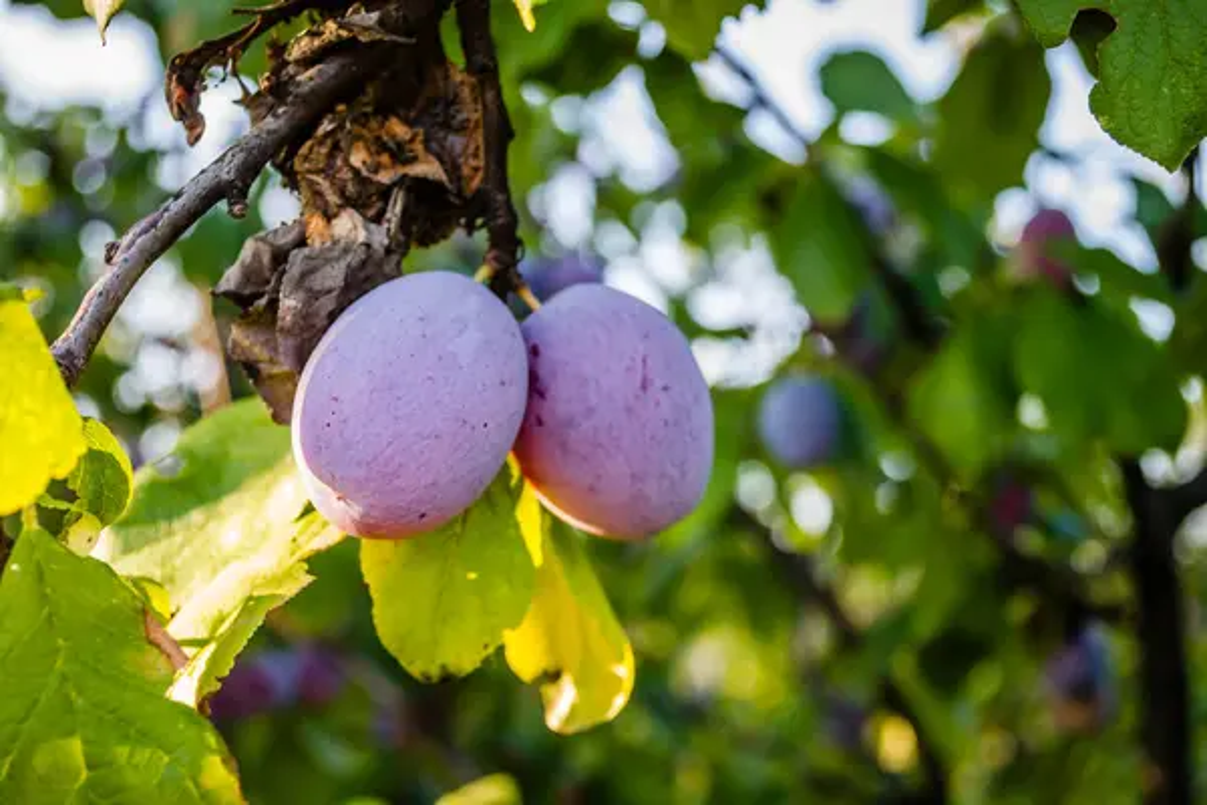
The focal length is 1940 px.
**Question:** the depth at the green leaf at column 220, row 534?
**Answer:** 338 millimetres

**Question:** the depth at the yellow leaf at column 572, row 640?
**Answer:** 337 millimetres

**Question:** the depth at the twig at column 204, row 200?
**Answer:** 275 millimetres

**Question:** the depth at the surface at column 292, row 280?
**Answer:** 305 millimetres

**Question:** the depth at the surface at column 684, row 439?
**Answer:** 324 millimetres

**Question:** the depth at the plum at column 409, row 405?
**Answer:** 294 millimetres

